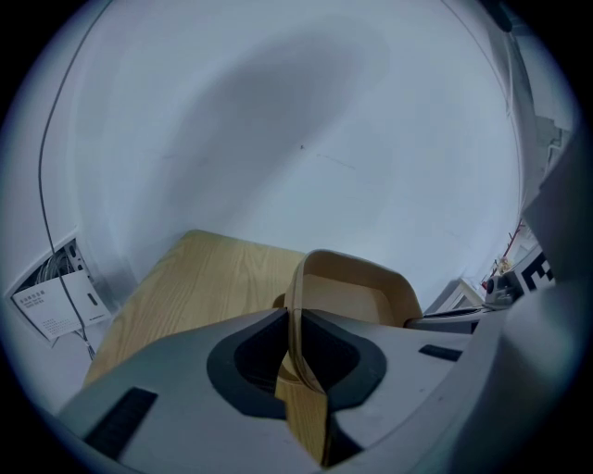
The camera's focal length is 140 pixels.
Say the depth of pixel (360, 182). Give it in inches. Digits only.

11.7

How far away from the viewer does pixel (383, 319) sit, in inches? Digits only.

6.1

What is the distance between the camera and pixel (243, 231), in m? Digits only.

0.320

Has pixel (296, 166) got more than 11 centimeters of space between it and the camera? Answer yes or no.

Yes

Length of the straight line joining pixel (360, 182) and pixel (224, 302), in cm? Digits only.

36.0

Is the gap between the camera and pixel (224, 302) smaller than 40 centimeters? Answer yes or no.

Yes

